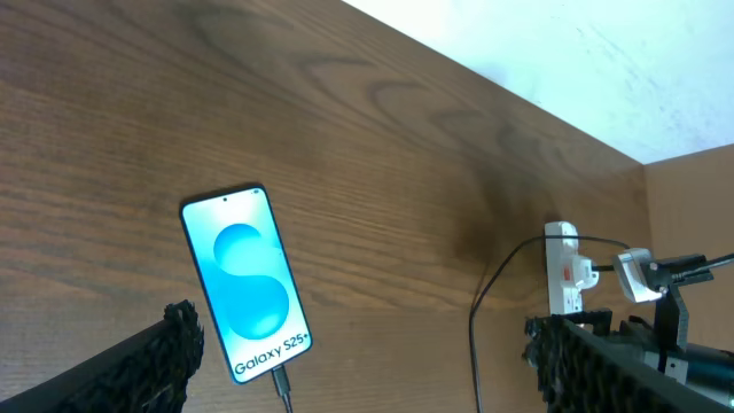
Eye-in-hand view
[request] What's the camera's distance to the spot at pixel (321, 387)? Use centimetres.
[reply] About 35.0 cm.
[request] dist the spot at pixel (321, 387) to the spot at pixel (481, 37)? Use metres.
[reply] Looks like 0.460 m.
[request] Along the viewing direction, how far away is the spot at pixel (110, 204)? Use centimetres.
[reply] Around 27.9 cm.
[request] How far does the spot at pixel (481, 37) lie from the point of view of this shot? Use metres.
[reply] Somewhere near 0.490 m.
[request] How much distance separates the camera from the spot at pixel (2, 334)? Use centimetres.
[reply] 23.7 cm.
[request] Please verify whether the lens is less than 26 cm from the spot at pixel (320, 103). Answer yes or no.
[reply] No.
